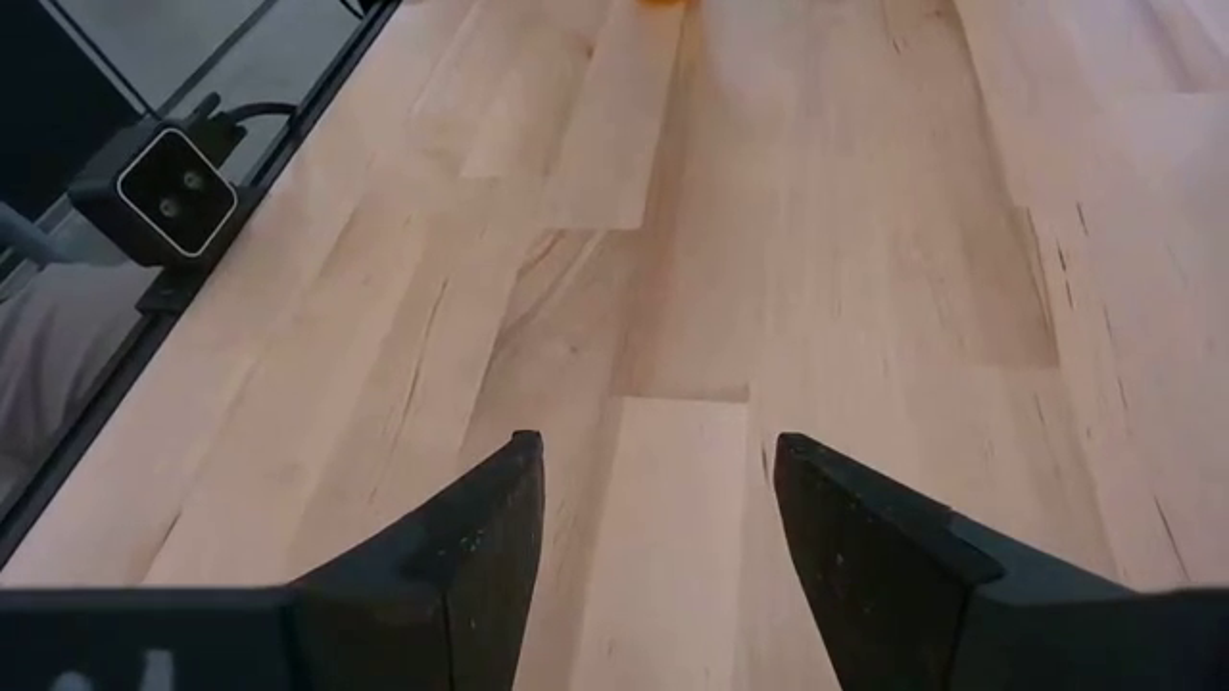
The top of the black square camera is 5 centimeters above the table.
